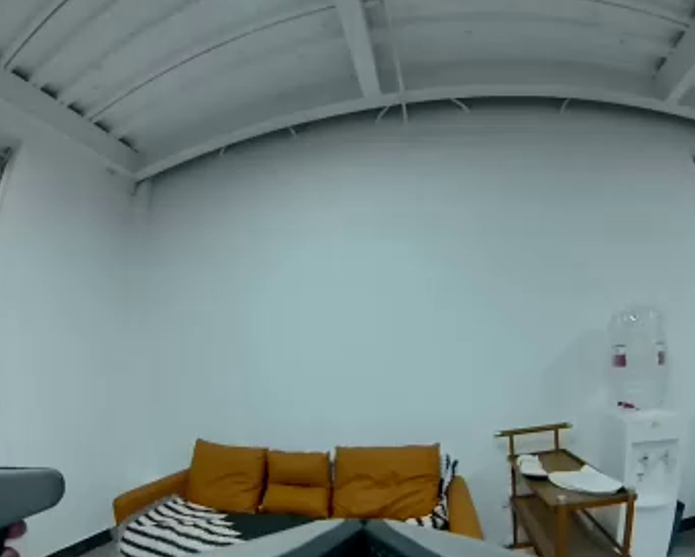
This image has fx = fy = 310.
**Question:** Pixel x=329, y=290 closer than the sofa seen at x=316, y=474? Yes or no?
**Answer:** no

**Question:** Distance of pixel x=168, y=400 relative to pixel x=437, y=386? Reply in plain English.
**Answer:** Straight-line distance, pixel x=437, y=386 to pixel x=168, y=400: 1.75 metres.

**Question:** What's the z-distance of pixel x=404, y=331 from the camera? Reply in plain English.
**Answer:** In camera coordinates, pixel x=404, y=331 has a depth of 1.56 metres.

